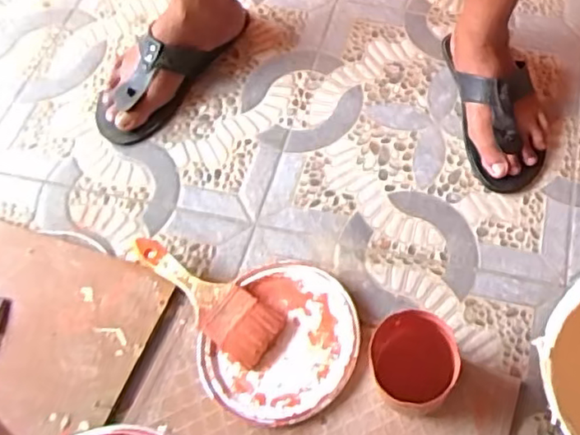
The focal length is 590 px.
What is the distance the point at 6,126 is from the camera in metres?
0.922

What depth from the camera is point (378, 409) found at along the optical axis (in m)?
0.670

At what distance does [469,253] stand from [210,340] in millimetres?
321

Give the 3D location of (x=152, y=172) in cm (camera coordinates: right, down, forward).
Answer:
(-17.5, -6.5, 84.9)

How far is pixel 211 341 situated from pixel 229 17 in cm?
44.1

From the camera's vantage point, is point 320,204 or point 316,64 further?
point 316,64

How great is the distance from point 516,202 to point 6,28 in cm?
82.7

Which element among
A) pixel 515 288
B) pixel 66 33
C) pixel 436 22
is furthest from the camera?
pixel 66 33

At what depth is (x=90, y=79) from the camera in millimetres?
928

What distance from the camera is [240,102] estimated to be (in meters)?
0.871

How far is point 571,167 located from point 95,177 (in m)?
0.640

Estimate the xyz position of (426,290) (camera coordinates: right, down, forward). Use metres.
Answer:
(0.169, 0.089, 0.715)

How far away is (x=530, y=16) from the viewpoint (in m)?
0.855

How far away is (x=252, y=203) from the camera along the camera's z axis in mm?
804

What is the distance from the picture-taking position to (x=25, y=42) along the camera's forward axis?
38.89 inches

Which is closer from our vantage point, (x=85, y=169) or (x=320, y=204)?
(x=320, y=204)

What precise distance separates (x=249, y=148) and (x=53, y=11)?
420 mm

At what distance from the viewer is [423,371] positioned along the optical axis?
1.853 feet

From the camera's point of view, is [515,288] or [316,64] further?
[316,64]

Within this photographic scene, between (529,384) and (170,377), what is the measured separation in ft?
1.320

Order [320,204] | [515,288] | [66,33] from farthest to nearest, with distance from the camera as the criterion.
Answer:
[66,33] → [320,204] → [515,288]

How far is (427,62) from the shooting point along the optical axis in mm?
843

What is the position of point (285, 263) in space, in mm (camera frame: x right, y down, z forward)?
(1, 54, 753)
